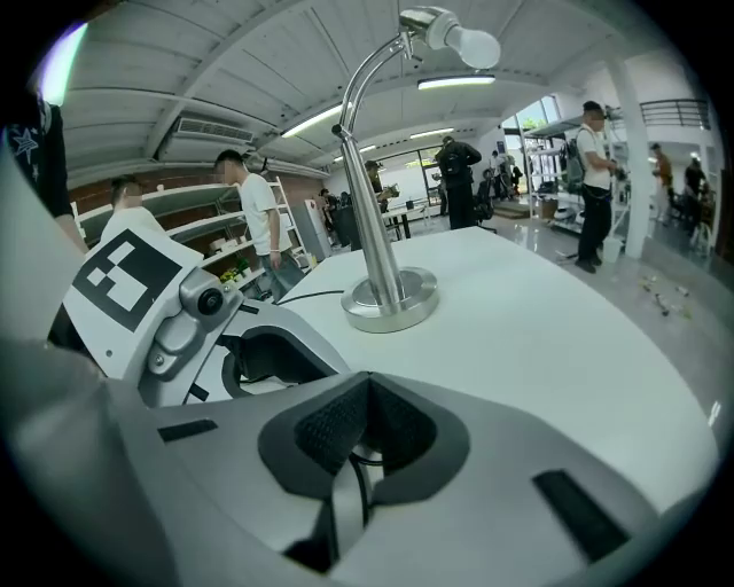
Work out which of pixel <367, 265> and pixel <405, 154> is closer to the camera.

Pixel <367, 265> is nearer.

10 inches — is pixel <482, 362> closer than that to the camera? Answer yes or no.

yes

What's the range from the camera to pixel <504, 233>, in inches?

Somewhere near 98.2 inches.

Find out if pixel <408, 328> is farther than 5 inches from the camera
Answer yes or no.

yes

Quick one: depth of pixel <305, 257>, in inches?

136.2 inches from the camera.

